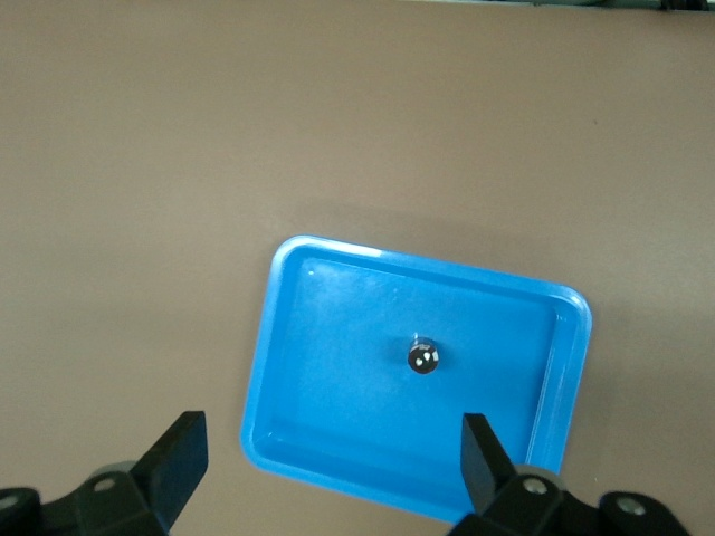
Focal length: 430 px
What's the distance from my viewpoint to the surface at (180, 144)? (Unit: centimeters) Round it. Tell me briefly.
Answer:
The camera is 51 centimeters from the surface at (180, 144).
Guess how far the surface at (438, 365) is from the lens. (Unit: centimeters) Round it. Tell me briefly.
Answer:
Maybe 48 centimeters.
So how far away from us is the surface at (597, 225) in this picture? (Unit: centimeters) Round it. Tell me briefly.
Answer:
Estimated at 45 centimeters.
